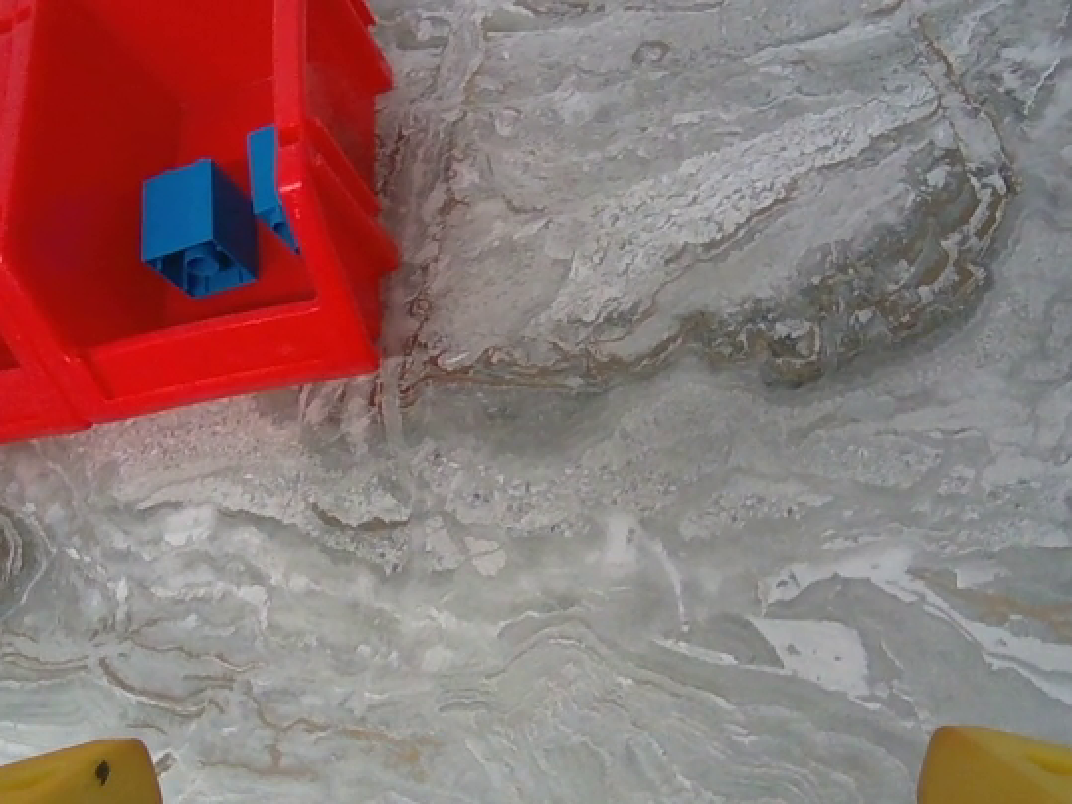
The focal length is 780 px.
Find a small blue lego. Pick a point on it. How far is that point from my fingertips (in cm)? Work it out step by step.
Where the fingertips would meet: pixel (540, 772), depth ~ 9.3 cm
Small blue lego: pixel (199, 227), depth ~ 29.7 cm
Ahead = object depth - fingertip depth = 29.7 - 9.3 = 20.4 cm
Right of the fingertips ~ -12.9 cm
Down from the fingertips ~ -13.2 cm
Straight-line distance = sqrt(ahead**2 + right**2 + down**2) = sqrt(20.4**2 + (-12.9)**2 + (-13.2)**2) = 27.5 cm
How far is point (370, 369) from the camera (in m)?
0.271
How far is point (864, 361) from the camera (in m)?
0.251
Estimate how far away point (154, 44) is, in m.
0.328
